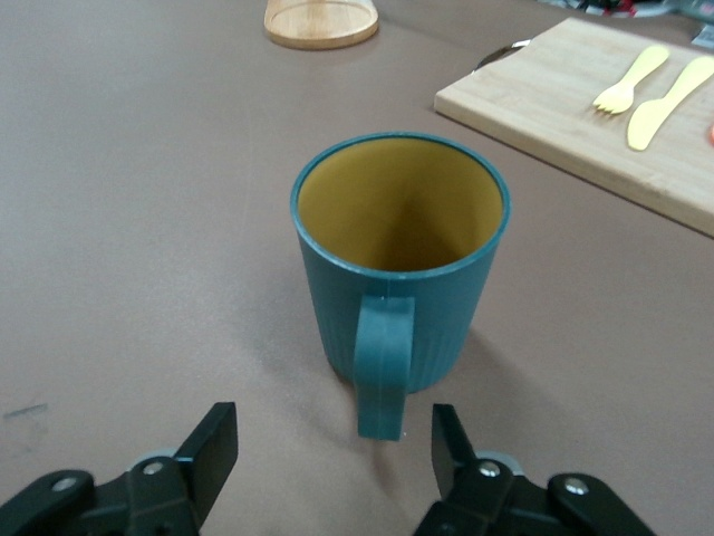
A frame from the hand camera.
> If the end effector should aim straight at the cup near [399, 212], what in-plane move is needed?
3.0 centimeters right, then 8.7 centimeters up
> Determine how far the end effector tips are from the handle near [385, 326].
about 5.5 centimeters
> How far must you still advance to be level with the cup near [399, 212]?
about 6.2 centimeters
